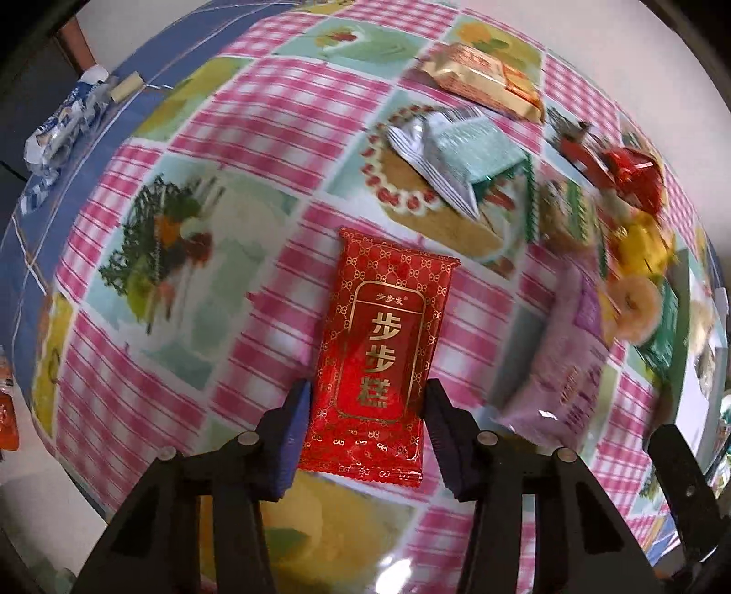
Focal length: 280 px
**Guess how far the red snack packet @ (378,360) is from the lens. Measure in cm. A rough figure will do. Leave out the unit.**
12

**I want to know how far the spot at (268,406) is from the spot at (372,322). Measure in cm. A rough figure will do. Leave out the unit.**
6

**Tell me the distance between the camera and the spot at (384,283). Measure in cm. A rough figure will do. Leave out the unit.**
12

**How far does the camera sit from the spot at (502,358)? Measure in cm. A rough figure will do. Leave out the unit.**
14

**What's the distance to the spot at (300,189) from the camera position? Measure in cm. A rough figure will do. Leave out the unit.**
14

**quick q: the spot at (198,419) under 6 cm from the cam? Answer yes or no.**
No

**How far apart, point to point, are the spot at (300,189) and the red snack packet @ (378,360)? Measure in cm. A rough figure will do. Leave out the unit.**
10

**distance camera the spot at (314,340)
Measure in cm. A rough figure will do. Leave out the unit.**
13

